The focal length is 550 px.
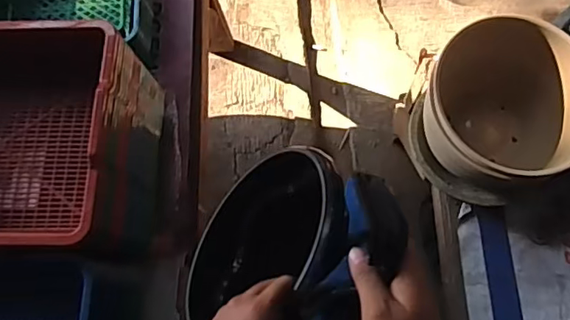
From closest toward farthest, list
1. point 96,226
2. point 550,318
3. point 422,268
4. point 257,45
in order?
1. point 96,226
2. point 550,318
3. point 422,268
4. point 257,45

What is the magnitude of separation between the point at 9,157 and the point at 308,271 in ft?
1.76

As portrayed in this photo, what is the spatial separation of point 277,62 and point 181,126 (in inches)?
21.22

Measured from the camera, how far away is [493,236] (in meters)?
0.92

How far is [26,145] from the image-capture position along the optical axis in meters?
0.82

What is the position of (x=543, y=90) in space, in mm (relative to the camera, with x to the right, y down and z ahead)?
(436, -118, 883)

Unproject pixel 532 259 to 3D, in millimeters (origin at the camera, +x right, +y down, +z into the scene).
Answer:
(417, 165, 911)

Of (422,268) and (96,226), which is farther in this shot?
(422,268)

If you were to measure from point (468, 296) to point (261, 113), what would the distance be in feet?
2.57

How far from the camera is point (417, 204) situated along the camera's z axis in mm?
1371

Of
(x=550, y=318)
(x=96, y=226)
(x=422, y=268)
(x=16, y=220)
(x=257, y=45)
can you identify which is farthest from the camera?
(x=257, y=45)

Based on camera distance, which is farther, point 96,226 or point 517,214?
point 517,214

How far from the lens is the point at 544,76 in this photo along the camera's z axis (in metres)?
0.88

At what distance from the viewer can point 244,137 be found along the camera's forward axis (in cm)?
148.8

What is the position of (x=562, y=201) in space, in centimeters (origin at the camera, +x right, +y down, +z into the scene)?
(48.3, 7.1, 93.0)

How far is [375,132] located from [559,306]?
0.68 metres

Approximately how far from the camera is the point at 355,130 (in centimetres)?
147.5

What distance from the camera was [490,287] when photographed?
2.977 ft

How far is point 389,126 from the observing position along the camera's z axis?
57.16 inches

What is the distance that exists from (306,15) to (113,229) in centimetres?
101.5

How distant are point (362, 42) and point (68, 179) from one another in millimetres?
977

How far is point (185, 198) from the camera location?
1.03 metres
